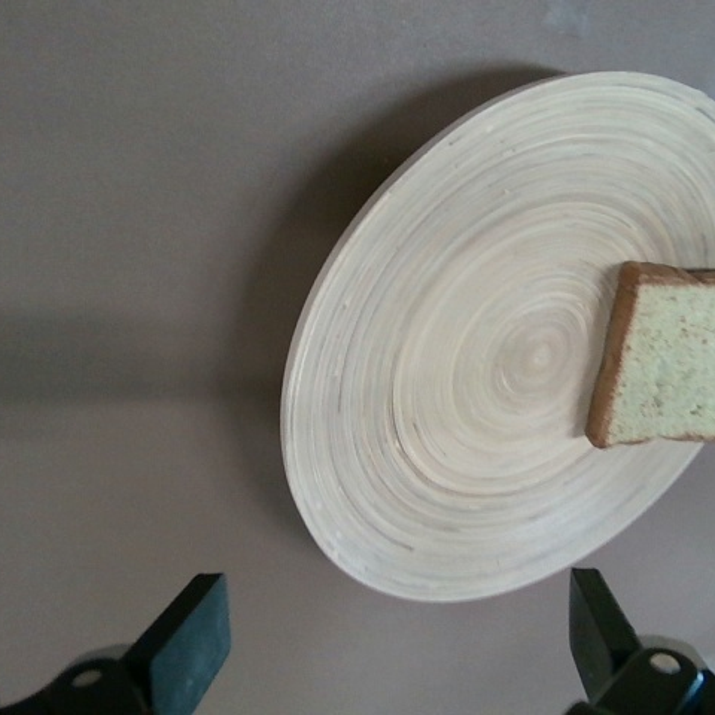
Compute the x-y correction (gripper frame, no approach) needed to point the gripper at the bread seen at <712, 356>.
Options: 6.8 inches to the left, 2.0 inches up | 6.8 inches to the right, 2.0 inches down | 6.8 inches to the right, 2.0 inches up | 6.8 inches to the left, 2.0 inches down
6.8 inches to the right, 2.0 inches up
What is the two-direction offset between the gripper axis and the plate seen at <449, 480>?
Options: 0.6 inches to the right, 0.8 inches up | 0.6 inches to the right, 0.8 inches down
0.6 inches to the right, 0.8 inches down
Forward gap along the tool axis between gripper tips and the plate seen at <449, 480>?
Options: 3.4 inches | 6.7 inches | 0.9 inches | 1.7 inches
6.7 inches
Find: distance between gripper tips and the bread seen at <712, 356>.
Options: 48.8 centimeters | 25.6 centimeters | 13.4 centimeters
25.6 centimeters
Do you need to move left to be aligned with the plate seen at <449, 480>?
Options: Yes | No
No
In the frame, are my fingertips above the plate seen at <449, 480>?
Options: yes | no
no
